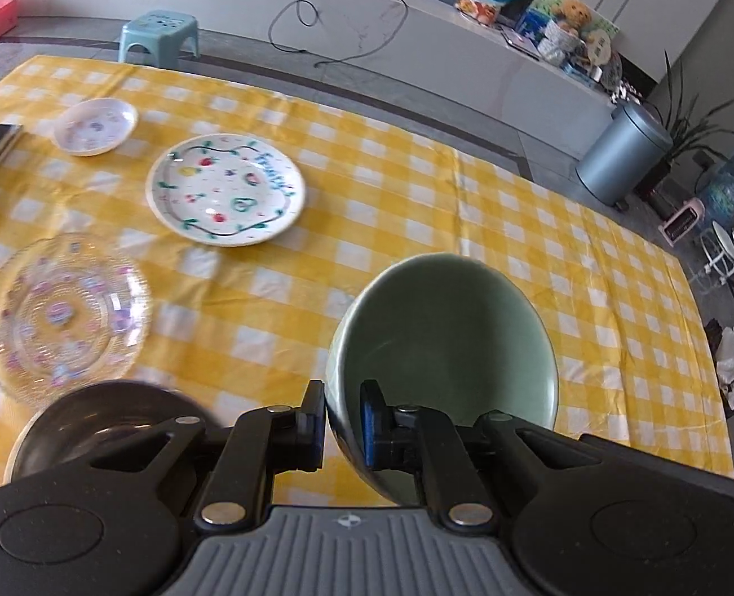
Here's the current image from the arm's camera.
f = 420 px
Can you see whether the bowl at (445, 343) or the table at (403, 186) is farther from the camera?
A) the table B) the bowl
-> A
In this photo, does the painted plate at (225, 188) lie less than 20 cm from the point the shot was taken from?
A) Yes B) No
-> B
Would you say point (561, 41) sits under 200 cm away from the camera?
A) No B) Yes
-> B
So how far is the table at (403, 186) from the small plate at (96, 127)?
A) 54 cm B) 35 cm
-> B
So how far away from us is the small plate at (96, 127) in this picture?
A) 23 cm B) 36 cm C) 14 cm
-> B
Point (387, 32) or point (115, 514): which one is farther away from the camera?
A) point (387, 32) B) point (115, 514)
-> A
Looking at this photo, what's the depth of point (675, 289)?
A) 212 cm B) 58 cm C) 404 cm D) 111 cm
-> B
